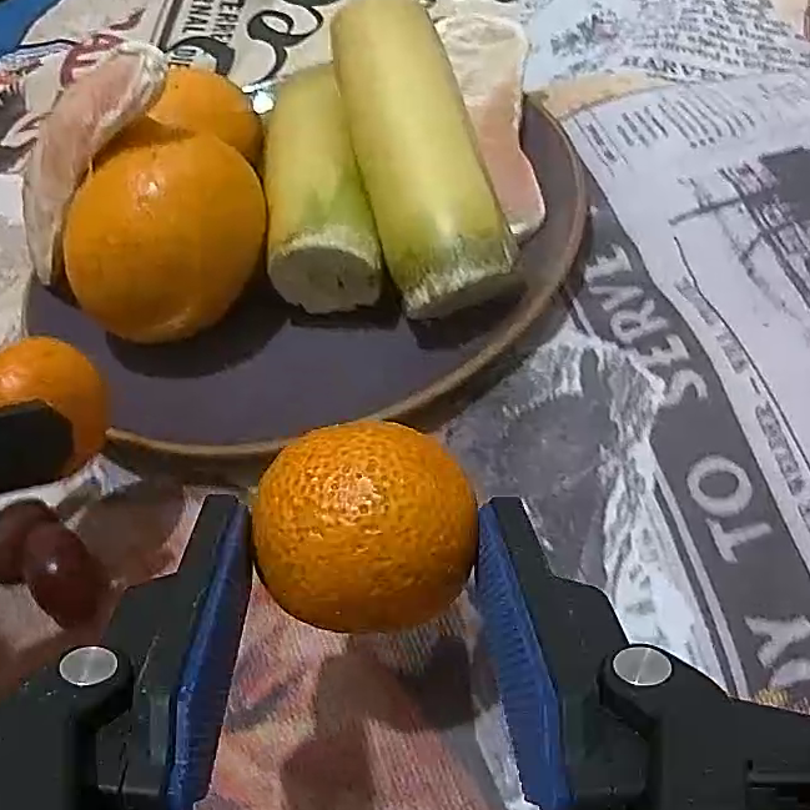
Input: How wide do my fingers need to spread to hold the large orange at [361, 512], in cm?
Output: 3.4 cm
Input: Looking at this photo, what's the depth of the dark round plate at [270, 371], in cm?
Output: 22.6 cm
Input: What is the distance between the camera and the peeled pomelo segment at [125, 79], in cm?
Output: 20.7 cm
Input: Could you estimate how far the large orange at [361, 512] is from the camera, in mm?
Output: 108 mm
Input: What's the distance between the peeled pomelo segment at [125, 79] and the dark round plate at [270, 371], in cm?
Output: 9.5 cm
